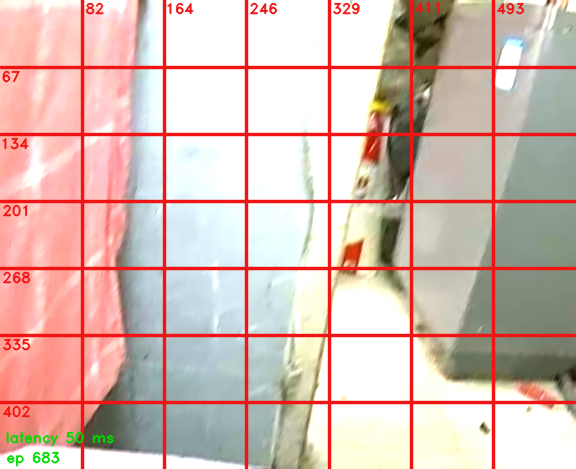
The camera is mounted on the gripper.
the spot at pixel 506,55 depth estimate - 96.6 centimeters.
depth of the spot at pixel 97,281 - 45.1 centimeters.
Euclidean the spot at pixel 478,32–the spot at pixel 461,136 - 25.0 centimeters.
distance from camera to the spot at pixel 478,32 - 109.3 centimeters.
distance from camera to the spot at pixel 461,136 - 114.8 centimeters.
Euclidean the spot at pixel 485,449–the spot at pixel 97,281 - 83.8 centimeters.
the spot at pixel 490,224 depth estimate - 100.3 centimeters.
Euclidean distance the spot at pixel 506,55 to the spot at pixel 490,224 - 35.5 centimeters.
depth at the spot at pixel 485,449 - 93.9 centimeters.
